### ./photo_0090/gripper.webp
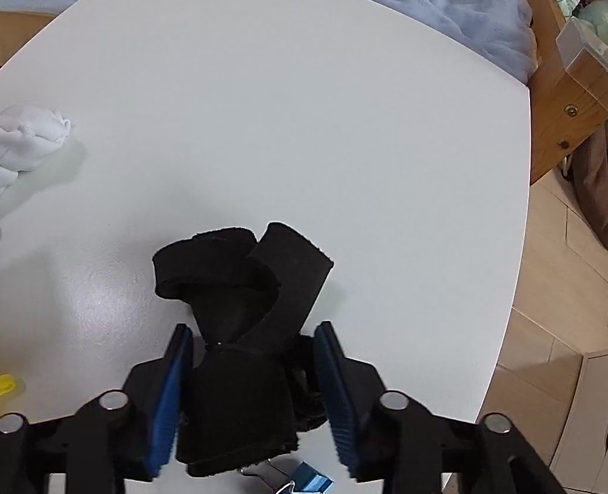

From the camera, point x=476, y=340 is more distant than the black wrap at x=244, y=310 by 4 cm.
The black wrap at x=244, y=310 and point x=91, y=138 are 12 cm apart.
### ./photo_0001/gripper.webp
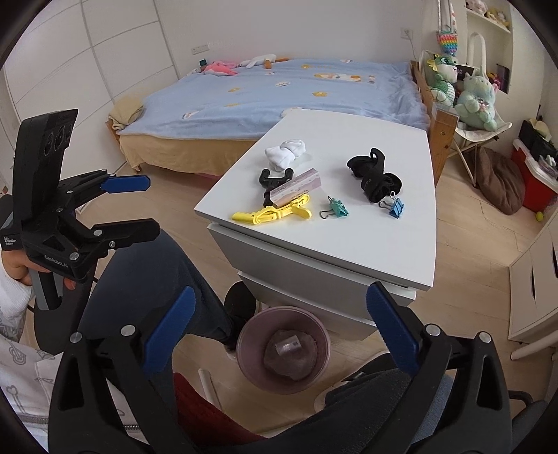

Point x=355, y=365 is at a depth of 52 cm.
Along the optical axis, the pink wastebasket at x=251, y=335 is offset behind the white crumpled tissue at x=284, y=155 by 15 cm.
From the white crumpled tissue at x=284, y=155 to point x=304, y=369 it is 56 cm.
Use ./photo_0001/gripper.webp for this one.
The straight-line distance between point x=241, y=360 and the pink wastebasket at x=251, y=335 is 8 cm.
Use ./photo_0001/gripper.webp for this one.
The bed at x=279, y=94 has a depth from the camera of 83 cm.
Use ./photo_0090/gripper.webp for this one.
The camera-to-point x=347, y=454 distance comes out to 8 cm.
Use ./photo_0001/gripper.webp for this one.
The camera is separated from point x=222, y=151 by 79 cm.
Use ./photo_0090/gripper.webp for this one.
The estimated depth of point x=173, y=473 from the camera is 11 cm.
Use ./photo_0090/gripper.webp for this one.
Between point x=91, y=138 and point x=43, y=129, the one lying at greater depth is point x=91, y=138.
